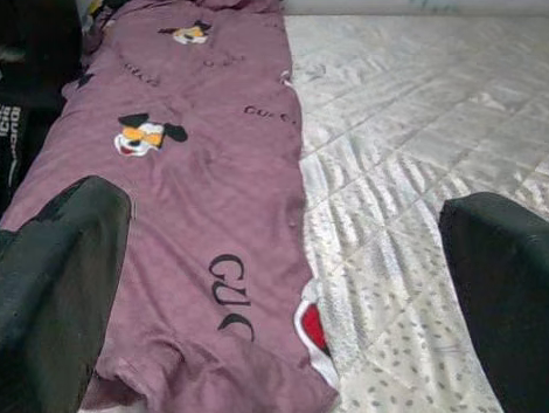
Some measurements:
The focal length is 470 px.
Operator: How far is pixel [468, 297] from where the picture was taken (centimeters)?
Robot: Maybe 9.5 centimeters.
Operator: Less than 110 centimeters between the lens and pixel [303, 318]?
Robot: Yep.
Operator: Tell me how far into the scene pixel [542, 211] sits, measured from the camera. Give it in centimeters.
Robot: I'd estimate 71.7 centimeters.
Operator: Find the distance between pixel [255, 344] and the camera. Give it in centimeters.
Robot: Roughly 44.6 centimeters from the viewpoint.
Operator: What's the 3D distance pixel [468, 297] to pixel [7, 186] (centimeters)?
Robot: Somewhere around 120.8 centimeters.
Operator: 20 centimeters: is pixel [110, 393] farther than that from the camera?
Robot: Yep.
